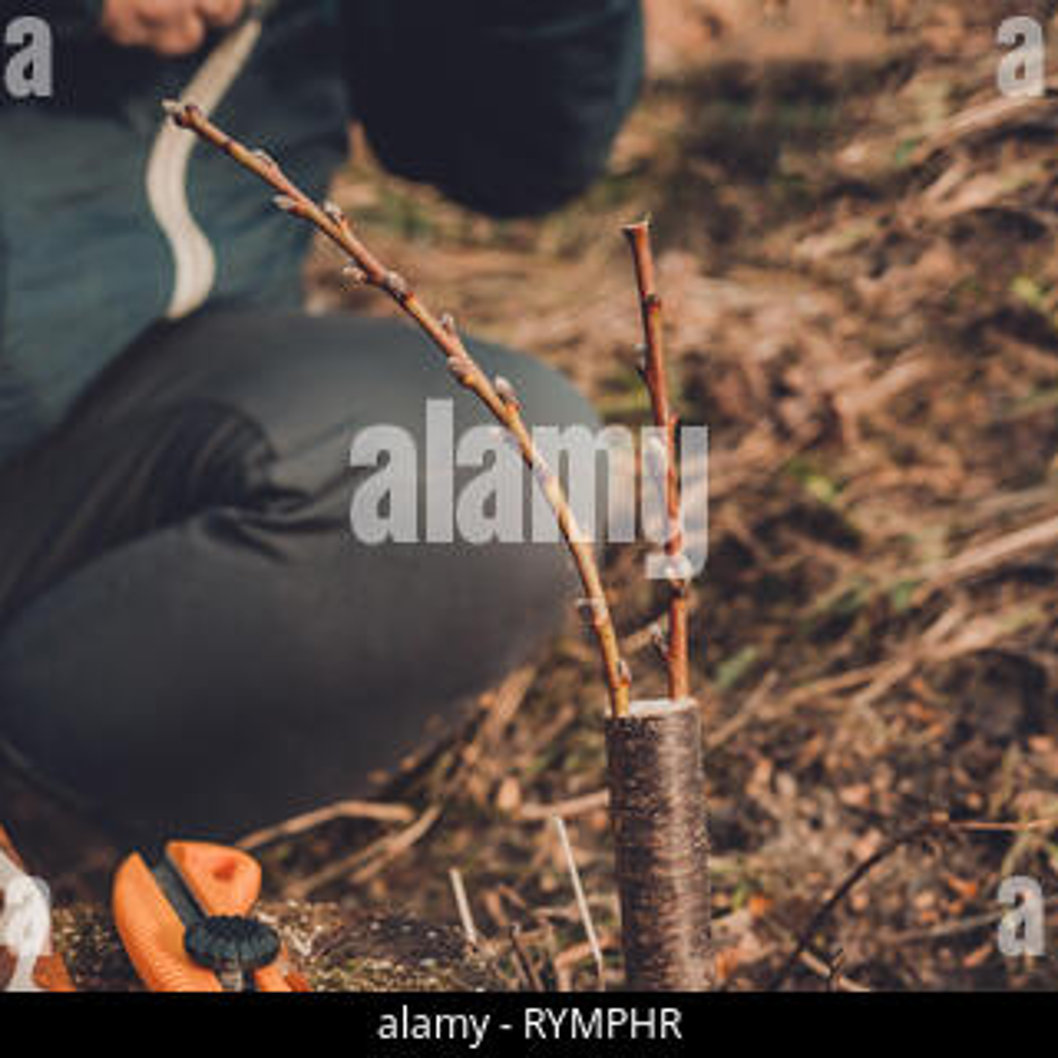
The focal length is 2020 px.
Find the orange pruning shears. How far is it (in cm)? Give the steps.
Position in the image: (200, 924)
Edge pixels: (120, 867), (309, 990)
Size in the image = √((309 − 120)² + (990 − 867)²) = 225 px
True size ≈ 8.2 cm
Depth = focal length × true size / size in the image = 2020 × 8.2 / 225 = 73.6 cm
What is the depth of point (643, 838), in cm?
64.6
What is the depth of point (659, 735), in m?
0.636
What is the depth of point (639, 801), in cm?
64.2
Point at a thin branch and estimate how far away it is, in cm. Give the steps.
Position in the image: (457, 368)
Edge pixels: (186, 104), (629, 686)
Size in the image = √((629 − 186)² + (686 − 104)²) = 731 px
True size ≈ 21.8 cm
Depth = focal length × true size / size in the image = 2020 × 21.8 / 731 = 60.2 cm
